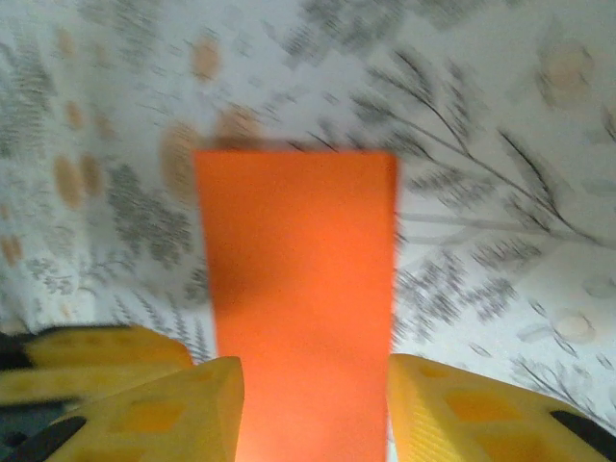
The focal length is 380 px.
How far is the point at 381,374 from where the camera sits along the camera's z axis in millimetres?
148

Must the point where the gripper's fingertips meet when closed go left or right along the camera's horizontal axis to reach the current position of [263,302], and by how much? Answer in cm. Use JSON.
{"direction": "left", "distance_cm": 2.3}

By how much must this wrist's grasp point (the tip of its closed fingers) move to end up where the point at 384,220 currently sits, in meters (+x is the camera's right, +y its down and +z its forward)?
(0.024, -0.039, 0.038)

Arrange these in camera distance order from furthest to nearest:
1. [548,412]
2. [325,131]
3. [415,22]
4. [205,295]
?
[205,295] → [325,131] → [415,22] → [548,412]

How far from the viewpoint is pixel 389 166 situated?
12.5cm

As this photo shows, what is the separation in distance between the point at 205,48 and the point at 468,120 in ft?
0.378

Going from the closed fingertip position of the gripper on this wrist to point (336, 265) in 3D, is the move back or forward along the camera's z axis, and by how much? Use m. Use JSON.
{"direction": "forward", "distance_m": 0.054}

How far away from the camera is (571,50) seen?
9.0 centimetres

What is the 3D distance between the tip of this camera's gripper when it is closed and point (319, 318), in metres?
0.066

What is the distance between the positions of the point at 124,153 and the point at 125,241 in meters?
0.060

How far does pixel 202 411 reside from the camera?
0.065 meters

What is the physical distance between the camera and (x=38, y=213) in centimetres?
32.8

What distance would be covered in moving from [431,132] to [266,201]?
0.072m

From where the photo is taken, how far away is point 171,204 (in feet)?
0.671

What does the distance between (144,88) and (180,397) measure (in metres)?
0.173

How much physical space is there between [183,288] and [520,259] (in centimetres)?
17.6

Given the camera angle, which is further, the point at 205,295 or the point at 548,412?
the point at 205,295

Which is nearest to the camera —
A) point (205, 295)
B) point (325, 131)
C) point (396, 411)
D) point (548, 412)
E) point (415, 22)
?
point (548, 412)

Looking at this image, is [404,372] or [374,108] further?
[374,108]

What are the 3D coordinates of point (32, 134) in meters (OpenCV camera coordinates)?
(-0.221, -0.076, 0.295)

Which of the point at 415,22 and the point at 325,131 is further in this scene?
the point at 325,131

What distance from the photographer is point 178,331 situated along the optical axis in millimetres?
235

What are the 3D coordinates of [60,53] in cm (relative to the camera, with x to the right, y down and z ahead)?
(-16.0, -11.3, 23.7)

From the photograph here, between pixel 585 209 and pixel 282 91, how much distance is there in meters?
0.106

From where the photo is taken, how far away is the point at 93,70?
21.8cm

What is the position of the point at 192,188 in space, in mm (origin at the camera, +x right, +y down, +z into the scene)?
(-60, -22, 190)

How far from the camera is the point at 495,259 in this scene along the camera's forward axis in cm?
11.2
